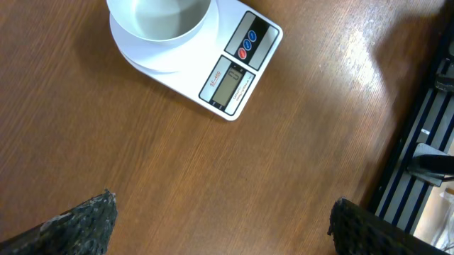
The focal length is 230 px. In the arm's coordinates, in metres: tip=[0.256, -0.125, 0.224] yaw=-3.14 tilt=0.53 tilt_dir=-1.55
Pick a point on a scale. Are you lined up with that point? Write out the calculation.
Scale: pixel (211, 67)
Where the gripper would land: (227, 163)
Error right in the image ≈ -0.023 m
Error up in the image ≈ 0.131 m
Image right, in the arm's axes = (cos(yaw), sin(yaw)) = (cos(-3.14), sin(-3.14)) = (-1.000, -0.002)
Image up, in the arm's axes = (-sin(yaw), cos(yaw)) = (0.002, -1.000)
Move = error right · image right + error up · image up = -0.023 · (-1.000, -0.002) + 0.131 · (0.002, -1.000) = (0.023, -0.131) m
New position = tip + move = (0.256, -0.125) + (0.023, -0.131) = (0.279, -0.256) m
Length of the move = √(0.023² + (-0.131)²) = 0.133 m
Lined up (within 0.02 m)? 0.133 ≥ 0.02, so no
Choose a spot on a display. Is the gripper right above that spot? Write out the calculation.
Display: pixel (234, 76)
Where the gripper would land: (227, 163)
Error right in the image ≈ 0.008 m
Error up in the image ≈ 0.120 m
Image right, in the arm's axes = (cos(yaw), sin(yaw)) = (cos(-3.14), sin(-3.14)) = (-1.000, -0.002)
Image up, in the arm's axes = (-sin(yaw), cos(yaw)) = (0.002, -1.000)
Move = error right · image right + error up · image up = 0.008 · (-1.000, -0.002) + 0.120 · (0.002, -1.000) = (-0.008, -0.120) m
New position = tip + move = (0.256, -0.125) + (-0.008, -0.120) = (0.248, -0.245) m
Length of the move = √((-0.008)² + (-0.120)²) = 0.120 m
Lined up (within 0.02 m)? 0.120 ≥ 0.02, so no
